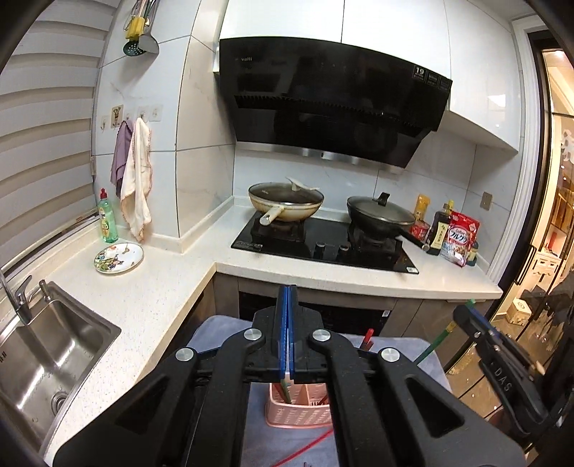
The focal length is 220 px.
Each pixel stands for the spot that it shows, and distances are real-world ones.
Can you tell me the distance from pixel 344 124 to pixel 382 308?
78.9 centimetres

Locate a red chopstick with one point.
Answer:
(310, 447)

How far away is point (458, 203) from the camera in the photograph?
1.09m

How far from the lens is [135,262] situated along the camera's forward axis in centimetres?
60.4

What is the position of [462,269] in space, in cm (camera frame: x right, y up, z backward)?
(87.3, -18.2, -83.8)

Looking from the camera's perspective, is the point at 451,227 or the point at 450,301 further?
the point at 451,227

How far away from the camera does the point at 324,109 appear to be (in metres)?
0.82

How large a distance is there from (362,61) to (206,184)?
30.51 inches

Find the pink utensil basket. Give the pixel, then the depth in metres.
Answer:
[297,407], 0.247 metres

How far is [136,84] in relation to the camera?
49.1 centimetres

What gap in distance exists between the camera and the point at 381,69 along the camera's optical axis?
563 millimetres

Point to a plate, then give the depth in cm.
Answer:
[118, 257], 60.7 cm

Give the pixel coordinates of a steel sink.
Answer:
[53, 352]

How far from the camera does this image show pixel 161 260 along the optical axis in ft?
2.17

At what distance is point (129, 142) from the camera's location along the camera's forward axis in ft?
1.81

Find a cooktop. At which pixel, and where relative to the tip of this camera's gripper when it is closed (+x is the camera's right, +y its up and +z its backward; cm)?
[322, 248], offset (13.1, -2.1, -69.1)

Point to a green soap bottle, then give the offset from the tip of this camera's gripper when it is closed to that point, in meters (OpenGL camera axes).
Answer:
(107, 223), offset (-0.718, 0.074, -0.531)

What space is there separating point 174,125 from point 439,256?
4.166 feet

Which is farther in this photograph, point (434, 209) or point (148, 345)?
point (434, 209)

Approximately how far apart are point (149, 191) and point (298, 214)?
22.03 inches

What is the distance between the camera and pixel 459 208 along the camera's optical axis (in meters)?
1.10

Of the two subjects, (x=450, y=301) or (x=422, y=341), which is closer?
(x=422, y=341)

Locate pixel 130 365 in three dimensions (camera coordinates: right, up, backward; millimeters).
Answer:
(-327, -273, -307)
